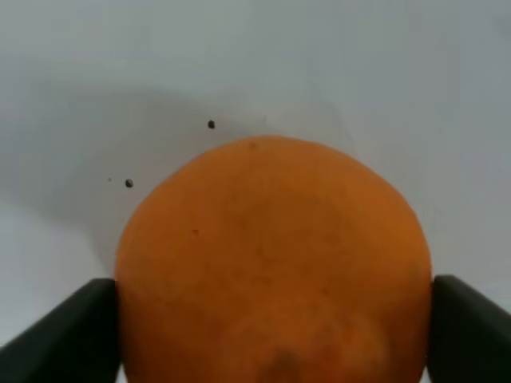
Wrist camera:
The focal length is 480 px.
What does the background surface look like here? A plain, pale grey surface
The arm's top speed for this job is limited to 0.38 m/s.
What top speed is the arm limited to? 0.38 m/s
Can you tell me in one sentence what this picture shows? A large, rounded orange object fills the lower middle of the view between two dark, blurry gripper fingers, with a pale grey surface and two small dark specks behind it.
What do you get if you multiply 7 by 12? 84
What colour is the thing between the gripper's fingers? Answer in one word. Orange
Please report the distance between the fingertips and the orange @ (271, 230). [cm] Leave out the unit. 2.4
